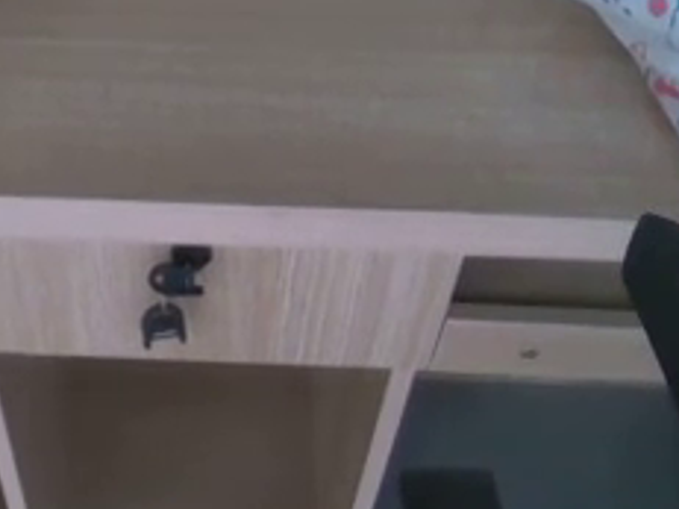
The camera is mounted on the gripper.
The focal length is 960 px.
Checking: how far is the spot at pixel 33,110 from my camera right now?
About 0.502 meters
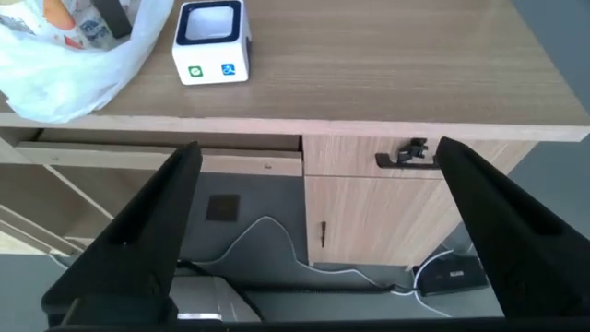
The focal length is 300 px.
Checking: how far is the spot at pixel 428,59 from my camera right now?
About 0.468 meters
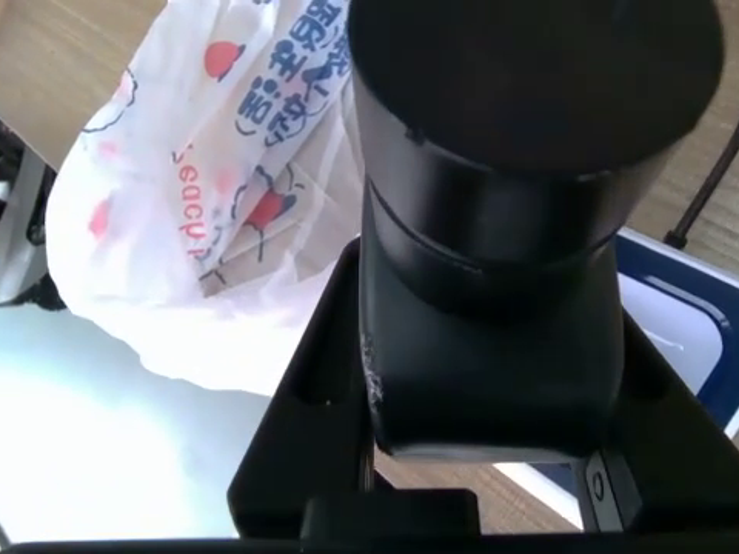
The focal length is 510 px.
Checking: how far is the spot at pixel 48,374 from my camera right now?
About 1.526 meters
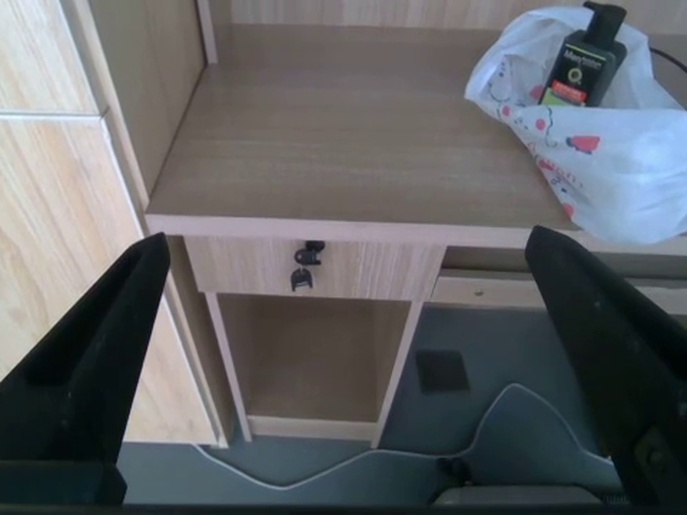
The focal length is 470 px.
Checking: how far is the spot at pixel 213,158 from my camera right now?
About 0.532 meters
